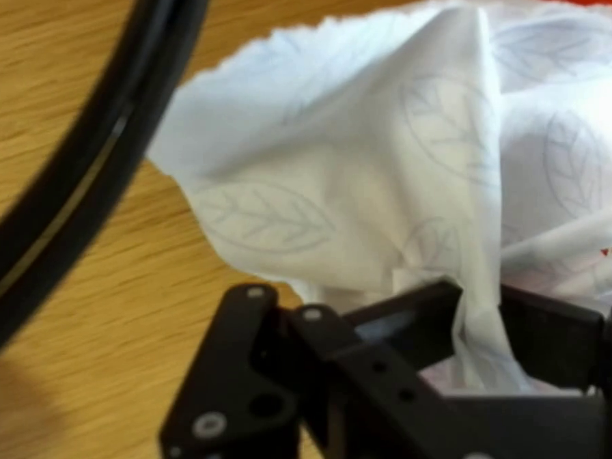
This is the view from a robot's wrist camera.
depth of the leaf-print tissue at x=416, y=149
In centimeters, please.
The depth is 13.9 cm.
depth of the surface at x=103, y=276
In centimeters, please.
The depth is 20.4 cm.
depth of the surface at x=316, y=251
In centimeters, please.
The depth is 15.0 cm.
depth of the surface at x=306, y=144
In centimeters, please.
The depth is 15.0 cm.
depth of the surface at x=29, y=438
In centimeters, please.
The depth is 21.2 cm.
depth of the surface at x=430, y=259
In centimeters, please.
The depth is 14.1 cm.
